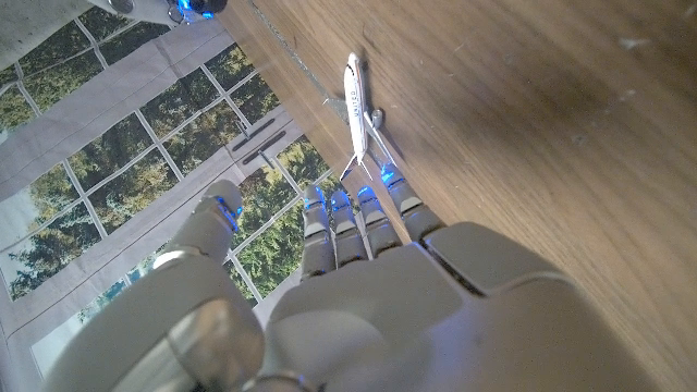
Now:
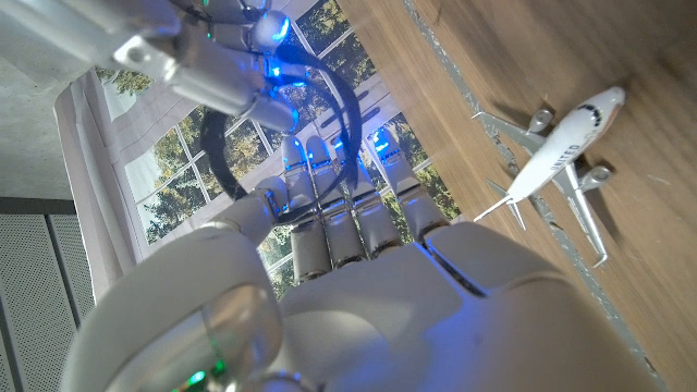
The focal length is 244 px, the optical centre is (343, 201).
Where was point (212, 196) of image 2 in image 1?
[110, 230]
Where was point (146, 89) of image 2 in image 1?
[24, 125]
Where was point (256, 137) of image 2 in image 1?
[164, 165]
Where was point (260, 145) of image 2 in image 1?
[169, 172]
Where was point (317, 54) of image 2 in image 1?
[226, 91]
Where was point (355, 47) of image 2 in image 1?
[260, 84]
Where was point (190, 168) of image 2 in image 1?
[81, 203]
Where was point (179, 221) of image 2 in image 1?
[61, 265]
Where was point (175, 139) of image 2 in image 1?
[62, 175]
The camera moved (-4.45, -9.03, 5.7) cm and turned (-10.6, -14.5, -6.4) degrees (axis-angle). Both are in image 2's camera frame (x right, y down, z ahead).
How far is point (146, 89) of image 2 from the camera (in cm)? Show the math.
Same point in image 1: (24, 125)
Lens distortion: small, but non-square pixels can throw off triangulation
Depth by eye ≈ 68.4 cm
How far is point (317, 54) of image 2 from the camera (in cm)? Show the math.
Same point in image 1: (226, 91)
Lens distortion: small, but non-square pixels can throw off triangulation
Depth by eye ≈ 56.3 cm
